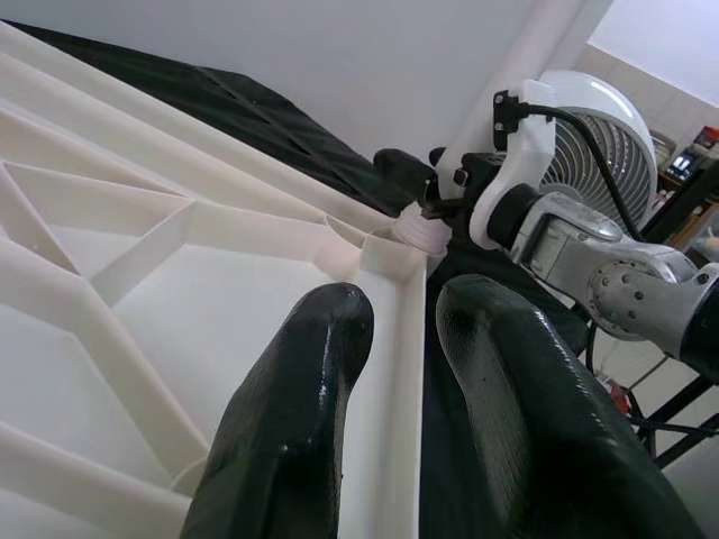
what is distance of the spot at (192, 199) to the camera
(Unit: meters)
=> 0.268
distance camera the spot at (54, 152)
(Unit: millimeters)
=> 277
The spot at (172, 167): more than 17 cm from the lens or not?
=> Yes
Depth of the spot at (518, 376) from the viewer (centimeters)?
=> 6.5
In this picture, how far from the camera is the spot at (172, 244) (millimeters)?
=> 262
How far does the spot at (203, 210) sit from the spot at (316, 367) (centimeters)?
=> 23.6
